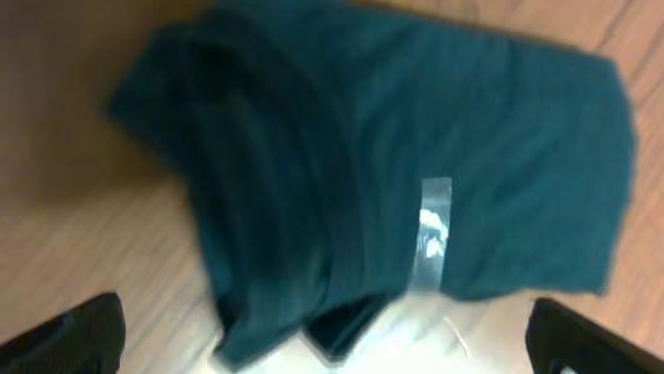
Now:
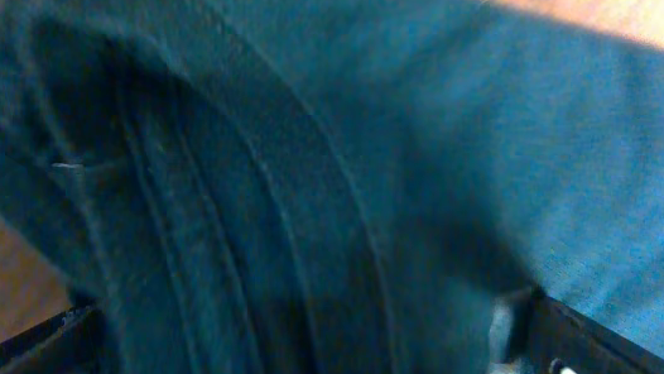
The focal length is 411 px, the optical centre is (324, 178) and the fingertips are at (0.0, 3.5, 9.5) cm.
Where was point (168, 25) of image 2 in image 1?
[248, 43]
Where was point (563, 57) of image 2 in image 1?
[466, 48]
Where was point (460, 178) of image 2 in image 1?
[397, 118]
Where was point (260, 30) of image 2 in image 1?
[287, 42]
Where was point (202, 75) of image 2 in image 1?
[261, 69]
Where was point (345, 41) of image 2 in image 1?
[334, 45]
